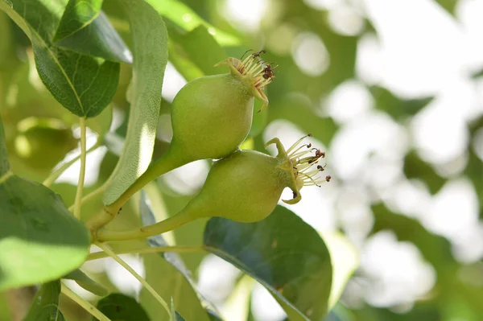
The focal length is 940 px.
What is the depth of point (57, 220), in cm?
16.9
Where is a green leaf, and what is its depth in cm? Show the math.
Location: (96, 39)
Endpoints: (59, 26), (131, 54)
Size in pixels = sqrt((131 - 59)^2 + (54 - 26)^2) = 77 px
Real size: about 1.7 cm
Distance from the camera = focal length * real size / size in pixels = 940 * 1.7 / 77 = 20.8 cm
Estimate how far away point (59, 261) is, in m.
0.157
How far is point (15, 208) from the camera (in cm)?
17.0
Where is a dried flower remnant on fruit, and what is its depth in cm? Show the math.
Location: (301, 166)
Endpoints: (278, 138), (308, 185)
Size in pixels = sqrt((308 - 278)^2 + (185 - 138)^2) = 56 px
Real size: about 1.3 cm
Distance from the camera = focal length * real size / size in pixels = 940 * 1.3 / 56 = 21.8 cm
